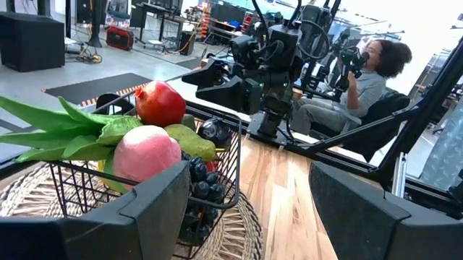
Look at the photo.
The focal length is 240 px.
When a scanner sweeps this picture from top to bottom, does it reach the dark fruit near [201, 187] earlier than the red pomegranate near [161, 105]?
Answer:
no
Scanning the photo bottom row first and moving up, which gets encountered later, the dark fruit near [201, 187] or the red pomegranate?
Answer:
the red pomegranate
